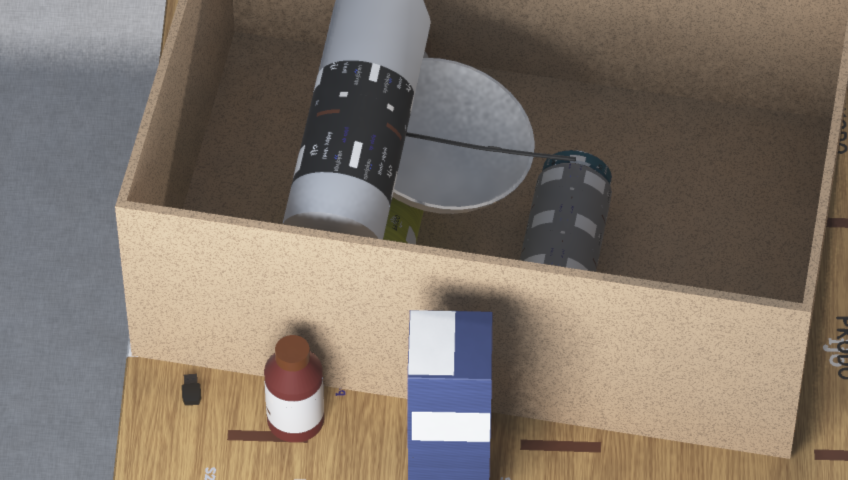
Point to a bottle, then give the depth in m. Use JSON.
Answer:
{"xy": [294, 391], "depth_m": 3.151}

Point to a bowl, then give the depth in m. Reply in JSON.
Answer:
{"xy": [468, 119], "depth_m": 3.320}

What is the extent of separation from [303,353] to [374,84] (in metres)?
0.243

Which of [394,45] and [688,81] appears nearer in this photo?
[394,45]

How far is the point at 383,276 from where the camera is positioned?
122.06 inches

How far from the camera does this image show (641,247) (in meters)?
3.340

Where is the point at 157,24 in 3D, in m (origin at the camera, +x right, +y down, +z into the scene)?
(-0.344, -0.278, 4.661)

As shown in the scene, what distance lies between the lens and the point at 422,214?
330.9 centimetres

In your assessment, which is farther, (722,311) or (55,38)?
(55,38)

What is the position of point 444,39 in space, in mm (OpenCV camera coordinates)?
(20, -192, 3449)

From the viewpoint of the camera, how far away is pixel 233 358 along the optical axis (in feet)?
10.635

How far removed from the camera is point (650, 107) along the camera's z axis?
344.1 cm

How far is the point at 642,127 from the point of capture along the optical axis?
134.90 inches

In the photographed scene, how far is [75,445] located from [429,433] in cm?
126.3

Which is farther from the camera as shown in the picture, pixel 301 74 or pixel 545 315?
pixel 301 74

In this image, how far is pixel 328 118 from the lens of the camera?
10.319ft

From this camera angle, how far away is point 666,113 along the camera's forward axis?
11.276ft

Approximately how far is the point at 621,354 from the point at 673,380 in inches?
2.12

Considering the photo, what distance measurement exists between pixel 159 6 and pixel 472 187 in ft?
4.821
